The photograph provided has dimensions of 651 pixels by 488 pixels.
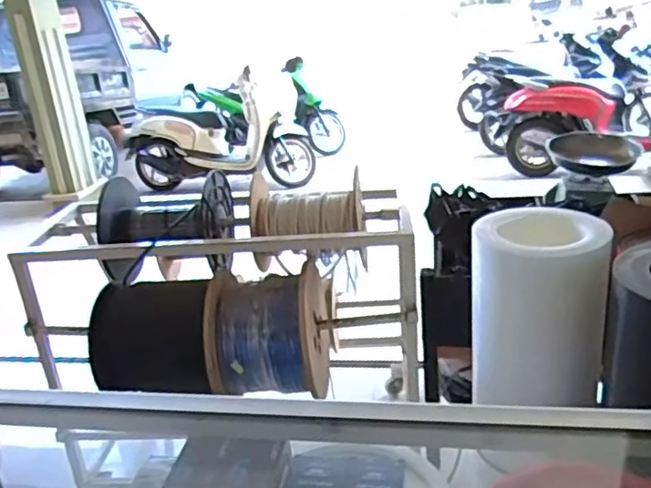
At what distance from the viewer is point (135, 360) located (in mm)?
1552

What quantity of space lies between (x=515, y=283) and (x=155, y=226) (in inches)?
41.31

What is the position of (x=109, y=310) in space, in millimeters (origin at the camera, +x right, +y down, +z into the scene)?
(-531, 165, 1528)

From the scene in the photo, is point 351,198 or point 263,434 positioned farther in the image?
point 351,198

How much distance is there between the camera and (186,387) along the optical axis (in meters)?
1.629

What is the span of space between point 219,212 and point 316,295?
1.230ft

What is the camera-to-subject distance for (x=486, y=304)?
3.527ft

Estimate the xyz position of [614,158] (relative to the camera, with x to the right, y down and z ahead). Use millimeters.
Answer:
(863, -254, 1850)

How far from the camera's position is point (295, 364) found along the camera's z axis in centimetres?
145.6

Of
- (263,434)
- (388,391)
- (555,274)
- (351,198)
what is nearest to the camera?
(263,434)

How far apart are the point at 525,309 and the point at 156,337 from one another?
96.5cm

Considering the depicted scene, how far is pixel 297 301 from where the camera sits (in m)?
1.447

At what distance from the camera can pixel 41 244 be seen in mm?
1691

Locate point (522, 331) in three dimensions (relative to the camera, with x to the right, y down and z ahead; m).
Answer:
(0.335, 0.149, 1.054)

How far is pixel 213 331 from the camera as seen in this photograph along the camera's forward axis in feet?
4.886

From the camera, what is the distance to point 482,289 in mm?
1076

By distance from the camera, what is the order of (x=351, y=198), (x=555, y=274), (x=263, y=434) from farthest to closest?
(x=351, y=198), (x=555, y=274), (x=263, y=434)

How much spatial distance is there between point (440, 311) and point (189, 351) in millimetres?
679

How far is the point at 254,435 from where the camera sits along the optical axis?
1.835ft

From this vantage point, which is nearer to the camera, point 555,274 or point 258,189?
point 555,274

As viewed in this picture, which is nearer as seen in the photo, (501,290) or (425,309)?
(501,290)

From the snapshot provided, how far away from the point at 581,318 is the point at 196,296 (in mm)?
1018

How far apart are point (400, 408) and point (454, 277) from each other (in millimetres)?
1089
